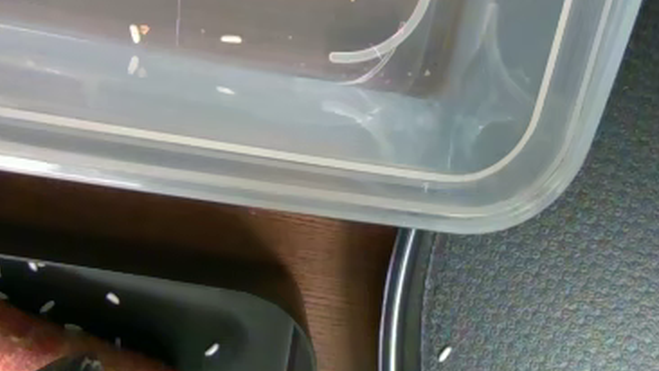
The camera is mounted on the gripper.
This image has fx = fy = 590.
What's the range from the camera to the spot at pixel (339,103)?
approx. 7.6 inches
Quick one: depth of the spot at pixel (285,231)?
approx. 8.2 inches
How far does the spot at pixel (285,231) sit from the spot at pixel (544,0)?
approx. 5.0 inches
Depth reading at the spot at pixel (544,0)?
approx. 4.2 inches
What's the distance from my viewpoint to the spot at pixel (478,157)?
approx. 4.3 inches
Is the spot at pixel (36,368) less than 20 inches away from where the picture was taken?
yes
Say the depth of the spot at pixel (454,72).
approx. 7.4 inches
